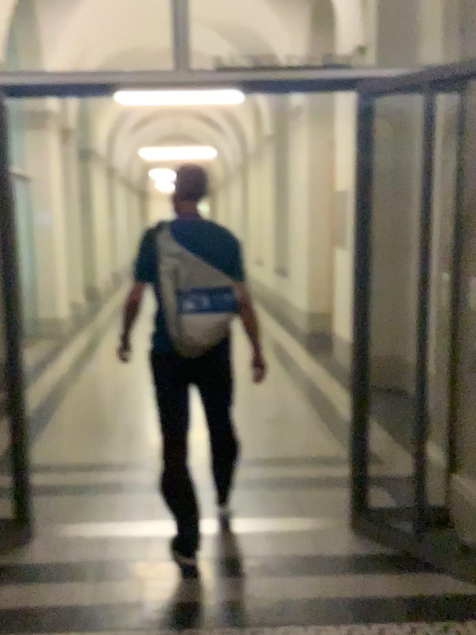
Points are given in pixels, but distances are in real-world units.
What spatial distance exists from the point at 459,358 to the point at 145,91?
6.32ft

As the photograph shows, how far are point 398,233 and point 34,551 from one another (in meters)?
2.27

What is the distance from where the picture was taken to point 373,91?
3.52m

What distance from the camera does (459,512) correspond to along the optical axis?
11.5 feet

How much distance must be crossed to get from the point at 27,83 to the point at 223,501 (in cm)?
214

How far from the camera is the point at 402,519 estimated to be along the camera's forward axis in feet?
12.1

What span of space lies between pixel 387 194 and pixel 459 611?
185cm

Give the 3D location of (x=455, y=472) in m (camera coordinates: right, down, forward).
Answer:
(1.01, 0.72, 3.63)

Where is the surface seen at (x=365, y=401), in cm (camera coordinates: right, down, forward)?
(63, 41, 384)

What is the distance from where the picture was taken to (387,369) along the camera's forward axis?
12.4 feet

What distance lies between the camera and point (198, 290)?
3.44 meters

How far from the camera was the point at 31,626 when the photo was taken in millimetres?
2881

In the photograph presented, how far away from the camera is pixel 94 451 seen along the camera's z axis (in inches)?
194

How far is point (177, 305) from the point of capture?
3.44m

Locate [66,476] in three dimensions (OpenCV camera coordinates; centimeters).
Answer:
(-101, 94, 452)

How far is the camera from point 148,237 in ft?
11.6
